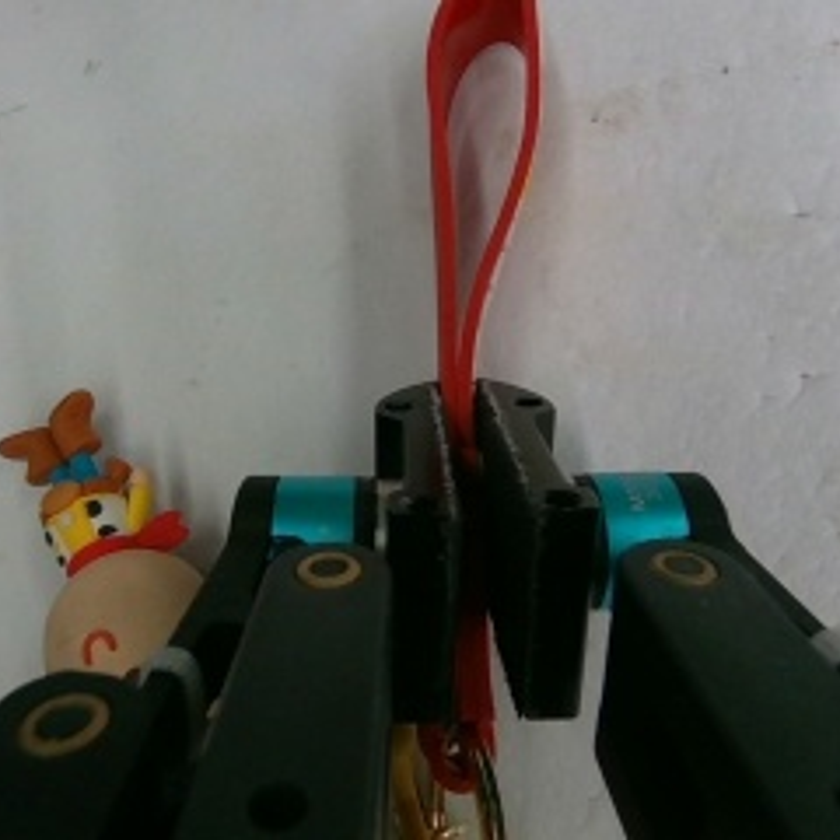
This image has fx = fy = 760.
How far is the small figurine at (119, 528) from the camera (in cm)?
10.3
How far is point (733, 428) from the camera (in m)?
0.109
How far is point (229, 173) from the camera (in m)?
0.126
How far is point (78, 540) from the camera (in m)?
0.105
